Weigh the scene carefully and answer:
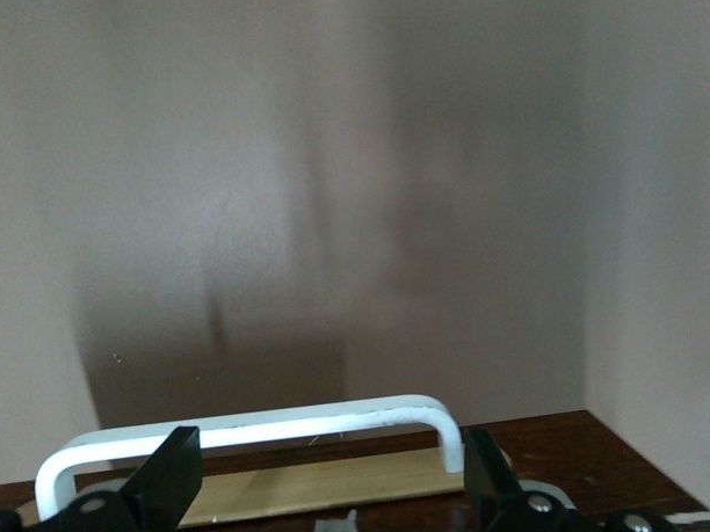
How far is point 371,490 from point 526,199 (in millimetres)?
212

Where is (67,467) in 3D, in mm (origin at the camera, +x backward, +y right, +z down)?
(-176, -113, 79)

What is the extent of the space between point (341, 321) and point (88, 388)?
18.4 cm

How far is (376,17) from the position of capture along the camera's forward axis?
27.5 centimetres

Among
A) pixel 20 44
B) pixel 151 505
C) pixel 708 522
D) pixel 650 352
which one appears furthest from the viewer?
pixel 650 352

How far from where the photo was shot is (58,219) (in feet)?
0.955

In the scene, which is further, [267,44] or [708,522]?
[267,44]

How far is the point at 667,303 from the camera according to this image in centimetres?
32.4

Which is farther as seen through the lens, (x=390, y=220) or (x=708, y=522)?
(x=390, y=220)

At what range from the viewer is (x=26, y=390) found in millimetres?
314

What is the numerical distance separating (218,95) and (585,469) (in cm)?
29.2

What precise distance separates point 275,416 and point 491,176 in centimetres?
20.9

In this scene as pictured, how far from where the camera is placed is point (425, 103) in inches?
11.32

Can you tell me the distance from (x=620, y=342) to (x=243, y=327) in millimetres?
276

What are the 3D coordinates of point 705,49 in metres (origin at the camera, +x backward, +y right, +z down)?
(-0.289, 0.229, -0.142)

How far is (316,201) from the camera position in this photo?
0.297 metres

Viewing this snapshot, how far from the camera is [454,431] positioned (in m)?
0.186

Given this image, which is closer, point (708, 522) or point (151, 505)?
point (151, 505)

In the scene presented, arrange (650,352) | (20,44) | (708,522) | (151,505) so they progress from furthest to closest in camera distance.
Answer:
(650,352) > (20,44) > (708,522) > (151,505)

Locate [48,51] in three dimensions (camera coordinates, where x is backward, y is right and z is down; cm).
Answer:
(-27.0, -18.3, -12.8)

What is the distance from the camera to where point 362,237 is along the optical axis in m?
0.304

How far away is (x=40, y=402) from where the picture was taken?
0.316m

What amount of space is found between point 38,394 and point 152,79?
0.230 m
